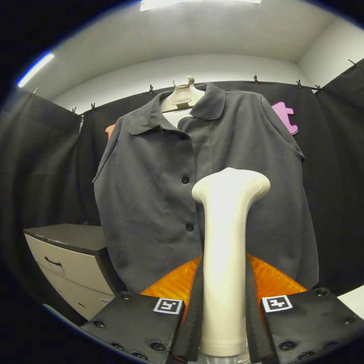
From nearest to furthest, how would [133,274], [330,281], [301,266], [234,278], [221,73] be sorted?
[234,278], [301,266], [133,274], [330,281], [221,73]

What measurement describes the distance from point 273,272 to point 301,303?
4.8cm

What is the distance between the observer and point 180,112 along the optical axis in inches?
14.53

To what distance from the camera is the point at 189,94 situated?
15.48 inches

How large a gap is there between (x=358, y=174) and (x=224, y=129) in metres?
1.023

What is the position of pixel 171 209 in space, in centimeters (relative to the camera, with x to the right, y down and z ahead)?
(-2.1, 5.8, 31.3)

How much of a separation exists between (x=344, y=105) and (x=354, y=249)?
1212 millimetres

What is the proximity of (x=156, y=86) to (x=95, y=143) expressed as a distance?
0.728 meters

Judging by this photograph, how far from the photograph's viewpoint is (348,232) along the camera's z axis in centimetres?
61.2

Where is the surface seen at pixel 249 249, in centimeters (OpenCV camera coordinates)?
(11.8, 14.2, 26.2)

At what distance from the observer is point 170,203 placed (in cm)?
31.4

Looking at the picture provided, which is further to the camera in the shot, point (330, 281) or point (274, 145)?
point (330, 281)

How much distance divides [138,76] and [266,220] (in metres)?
2.353

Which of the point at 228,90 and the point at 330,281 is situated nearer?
the point at 228,90

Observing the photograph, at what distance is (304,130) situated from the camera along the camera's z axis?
0.845m

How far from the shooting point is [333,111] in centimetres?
73.6

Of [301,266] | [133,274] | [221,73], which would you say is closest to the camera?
[301,266]

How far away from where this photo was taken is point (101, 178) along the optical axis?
35.6 centimetres

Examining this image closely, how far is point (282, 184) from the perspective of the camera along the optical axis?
0.811 feet

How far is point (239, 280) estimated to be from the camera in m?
0.086

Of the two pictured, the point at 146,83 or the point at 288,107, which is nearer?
the point at 288,107

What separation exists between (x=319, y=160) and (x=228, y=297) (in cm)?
114.6

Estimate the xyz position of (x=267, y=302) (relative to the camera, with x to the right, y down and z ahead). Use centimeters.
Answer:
(3.7, 6.9, 5.2)
